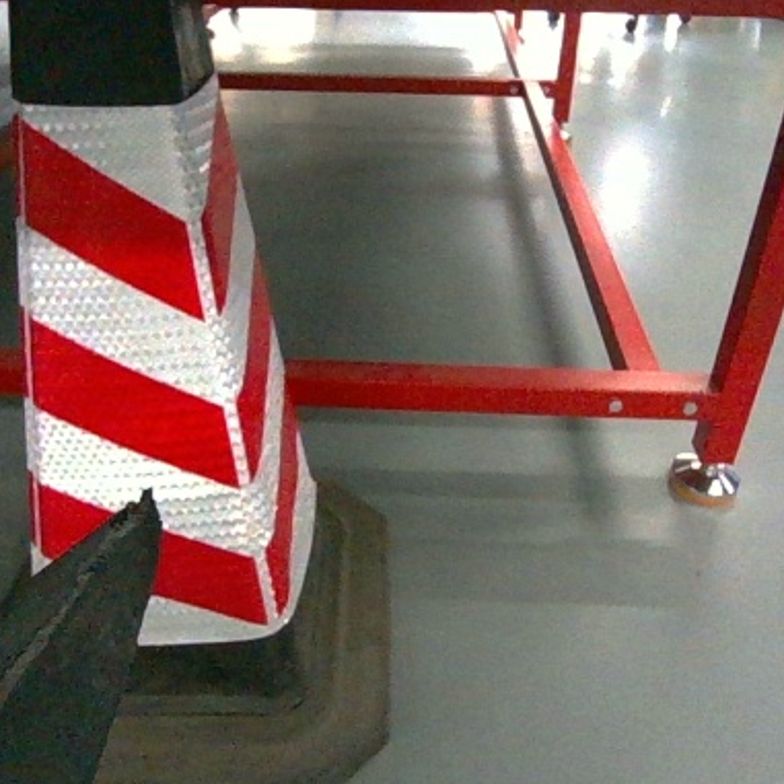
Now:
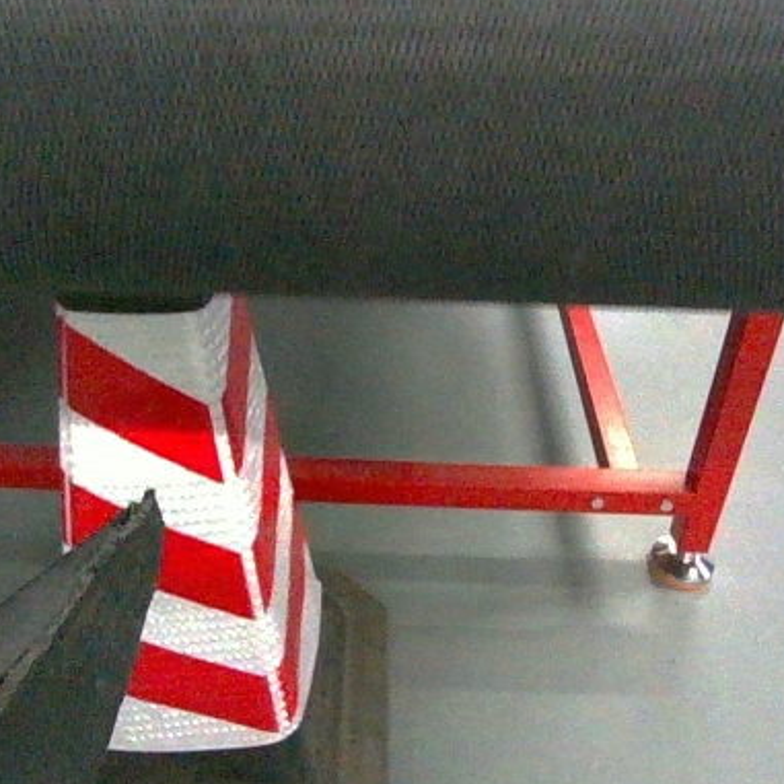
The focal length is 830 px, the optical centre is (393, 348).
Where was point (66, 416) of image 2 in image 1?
[26, 241]
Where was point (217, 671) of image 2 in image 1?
[198, 550]
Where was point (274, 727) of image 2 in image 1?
[263, 619]
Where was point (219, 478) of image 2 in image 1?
[198, 314]
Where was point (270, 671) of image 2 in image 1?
[257, 552]
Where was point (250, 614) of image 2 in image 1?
[234, 481]
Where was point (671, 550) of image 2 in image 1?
[693, 465]
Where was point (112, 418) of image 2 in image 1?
[77, 239]
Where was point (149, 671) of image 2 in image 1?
hidden
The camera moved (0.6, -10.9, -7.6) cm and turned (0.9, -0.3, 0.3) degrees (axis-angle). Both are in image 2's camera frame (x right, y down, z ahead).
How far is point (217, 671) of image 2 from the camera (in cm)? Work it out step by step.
Match in image 1: (198, 550)
Lens distortion: small
Corrected for the turn = (198, 550) rotated by (-0.9, 0.3, -0.3) degrees = (203, 565)
Parallax in y = 565 − 671 = -106 px
Pixels from centre = 565 − 348 = 217 px
Depth = (focal length × move down − pixels from centre × move ahead) ÷ parallax = (830 × (-10.9) − 217 × (-7.6)) ÷ (-106) = (-9047 − (-1649.2)) ÷ (-106) = -7397.8 ÷ (-106) = 69.8 cm
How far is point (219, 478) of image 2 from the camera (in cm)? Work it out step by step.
Match in image 1: (198, 314)
Lens distortion: small
Corrected for the turn = (198, 314) rotated by (-0.9, 0.3, -0.3) degrees = (203, 328)
Parallax in y = 328 − 478 = -150 px
Pixels from centre = 328 − 348 = -20 px
Depth = (focal length × move down − pixels from centre × move ahead) ÷ parallax = (830 × (-10.9) − (-20) × (-7.6)) ÷ (-150) = (-9047 − 152) ÷ (-150) = -9199 ÷ (-150) = 61.3 cm
